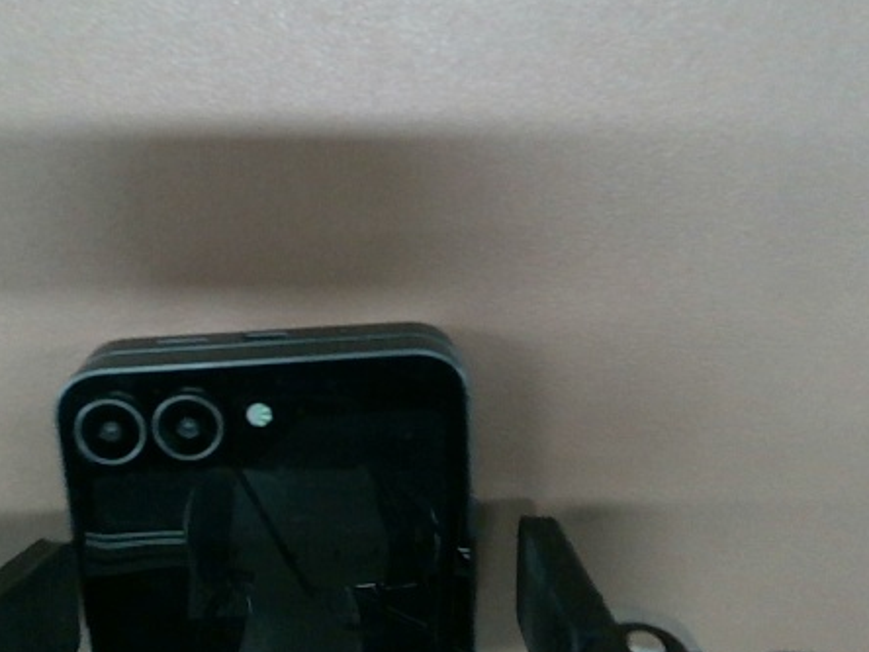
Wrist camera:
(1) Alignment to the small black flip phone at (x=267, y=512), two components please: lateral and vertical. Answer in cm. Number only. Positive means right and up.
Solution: -0.2, 2.0
